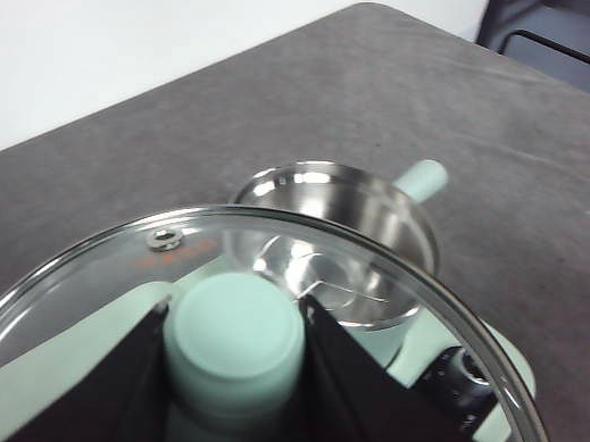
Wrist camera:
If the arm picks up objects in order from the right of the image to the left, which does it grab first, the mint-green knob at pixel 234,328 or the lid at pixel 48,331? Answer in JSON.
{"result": "the mint-green knob"}
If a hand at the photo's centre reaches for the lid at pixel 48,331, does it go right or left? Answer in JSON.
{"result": "left"}
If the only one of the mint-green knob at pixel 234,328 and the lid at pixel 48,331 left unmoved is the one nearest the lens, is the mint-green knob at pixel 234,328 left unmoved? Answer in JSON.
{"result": "yes"}
